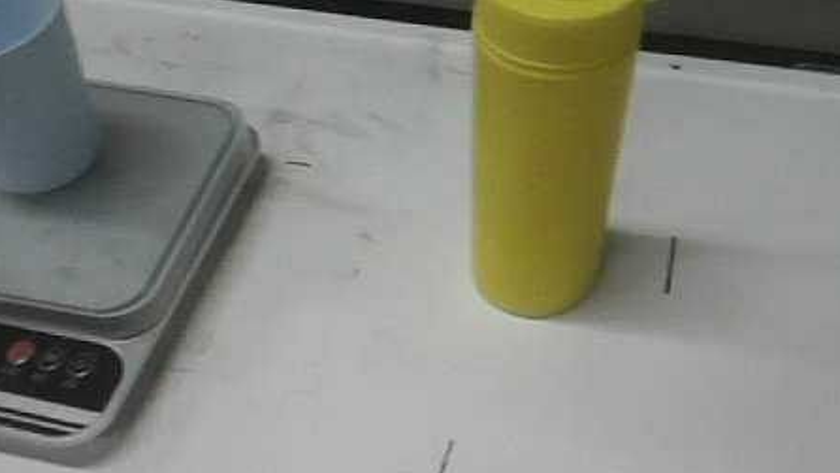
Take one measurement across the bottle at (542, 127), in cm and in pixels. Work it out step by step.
Real span: about 5.8 cm
Edges: (475, 127), (622, 127)
Span in the image = 622 - 475 = 147 px
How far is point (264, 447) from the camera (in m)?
0.408
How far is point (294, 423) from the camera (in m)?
0.415
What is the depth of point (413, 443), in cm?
40.8
